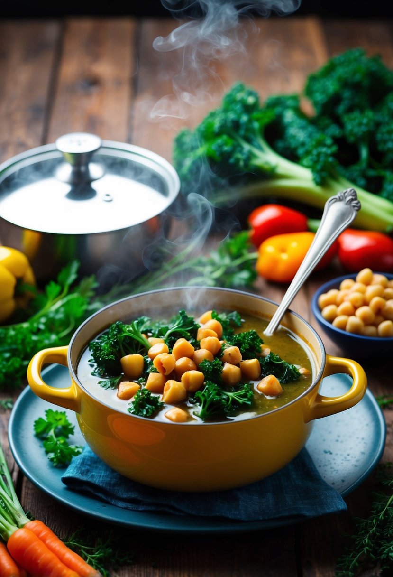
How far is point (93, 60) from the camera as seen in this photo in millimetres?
4551

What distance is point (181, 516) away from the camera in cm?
162

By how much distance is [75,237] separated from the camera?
2598mm

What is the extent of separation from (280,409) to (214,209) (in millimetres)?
1817

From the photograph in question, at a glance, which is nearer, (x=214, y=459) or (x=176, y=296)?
(x=214, y=459)

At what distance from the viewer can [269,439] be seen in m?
1.59

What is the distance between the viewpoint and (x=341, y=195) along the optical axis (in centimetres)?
227

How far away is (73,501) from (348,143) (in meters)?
2.49

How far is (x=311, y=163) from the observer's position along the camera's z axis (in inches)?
120

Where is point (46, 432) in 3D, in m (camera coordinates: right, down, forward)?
(-0.42, 0.40, 1.90)

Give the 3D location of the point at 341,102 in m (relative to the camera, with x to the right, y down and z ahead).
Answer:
(0.75, -0.97, 3.51)

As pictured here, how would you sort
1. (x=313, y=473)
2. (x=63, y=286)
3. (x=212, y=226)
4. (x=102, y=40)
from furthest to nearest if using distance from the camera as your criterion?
(x=102, y=40)
(x=212, y=226)
(x=63, y=286)
(x=313, y=473)

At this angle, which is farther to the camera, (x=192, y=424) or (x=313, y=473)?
(x=313, y=473)

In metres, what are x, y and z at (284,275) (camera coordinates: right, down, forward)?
(0.37, -0.05, 2.86)

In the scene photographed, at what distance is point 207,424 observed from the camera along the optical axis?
151 centimetres

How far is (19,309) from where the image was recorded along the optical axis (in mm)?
2637

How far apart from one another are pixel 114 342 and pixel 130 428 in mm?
301

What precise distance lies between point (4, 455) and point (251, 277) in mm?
1262

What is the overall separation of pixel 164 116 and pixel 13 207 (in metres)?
1.44

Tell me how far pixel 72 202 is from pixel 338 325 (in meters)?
1.18

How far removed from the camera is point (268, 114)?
337cm

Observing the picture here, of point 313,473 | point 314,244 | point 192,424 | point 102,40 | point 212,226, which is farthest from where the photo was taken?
point 102,40

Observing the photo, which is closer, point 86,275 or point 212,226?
point 86,275
